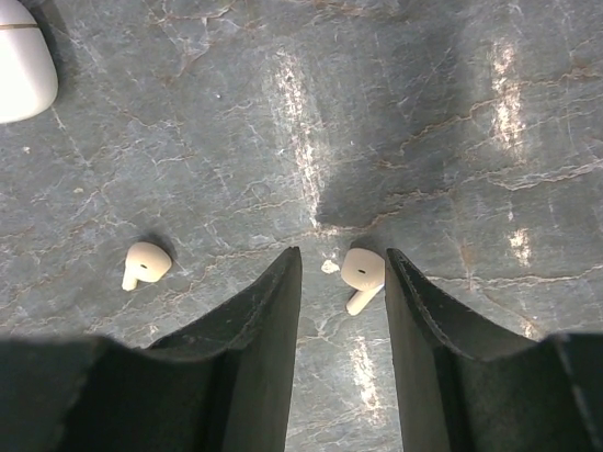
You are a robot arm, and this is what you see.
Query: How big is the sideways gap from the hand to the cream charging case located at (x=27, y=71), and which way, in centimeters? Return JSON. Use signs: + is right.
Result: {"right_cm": -10.8}
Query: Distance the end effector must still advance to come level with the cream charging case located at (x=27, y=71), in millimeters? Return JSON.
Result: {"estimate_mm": 47}
